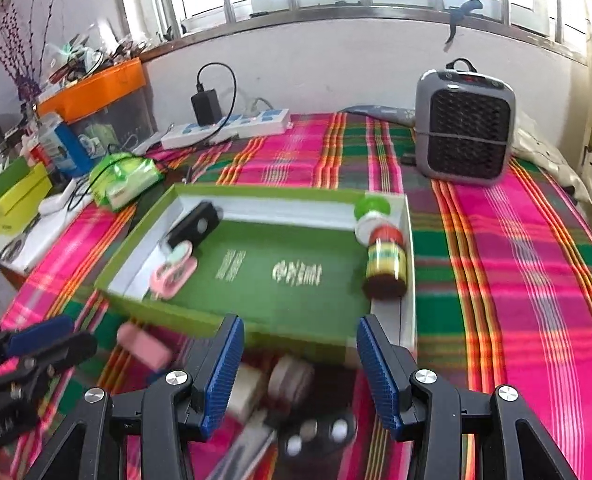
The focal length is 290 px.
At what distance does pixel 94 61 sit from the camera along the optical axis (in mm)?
416

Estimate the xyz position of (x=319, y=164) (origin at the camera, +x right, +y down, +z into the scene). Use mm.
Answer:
(29, -97, 361)

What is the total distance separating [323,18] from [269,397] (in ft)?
1.88

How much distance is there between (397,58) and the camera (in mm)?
432

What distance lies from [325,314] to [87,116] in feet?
2.05

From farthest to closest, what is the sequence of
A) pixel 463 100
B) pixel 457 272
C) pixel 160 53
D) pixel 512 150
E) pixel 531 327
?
pixel 160 53 → pixel 512 150 → pixel 463 100 → pixel 457 272 → pixel 531 327

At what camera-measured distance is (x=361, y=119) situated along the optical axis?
483 mm

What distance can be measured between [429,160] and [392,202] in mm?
96

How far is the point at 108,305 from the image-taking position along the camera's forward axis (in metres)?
0.23

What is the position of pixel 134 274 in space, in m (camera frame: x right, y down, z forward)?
(-0.150, 0.032, 0.238)

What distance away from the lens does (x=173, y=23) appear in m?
0.47

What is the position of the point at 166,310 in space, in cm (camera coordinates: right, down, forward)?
(-8.5, 4.6, 17.3)

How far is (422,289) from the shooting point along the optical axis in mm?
202

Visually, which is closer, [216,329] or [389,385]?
[389,385]

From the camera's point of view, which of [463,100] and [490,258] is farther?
[463,100]

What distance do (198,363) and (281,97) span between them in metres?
0.57

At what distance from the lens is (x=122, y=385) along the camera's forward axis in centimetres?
17.0

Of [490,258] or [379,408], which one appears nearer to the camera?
[379,408]

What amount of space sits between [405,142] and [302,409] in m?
0.38

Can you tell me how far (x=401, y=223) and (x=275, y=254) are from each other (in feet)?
0.36

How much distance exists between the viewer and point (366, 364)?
9.6 cm

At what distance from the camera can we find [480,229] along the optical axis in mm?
238

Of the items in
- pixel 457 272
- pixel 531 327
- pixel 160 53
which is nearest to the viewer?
pixel 531 327
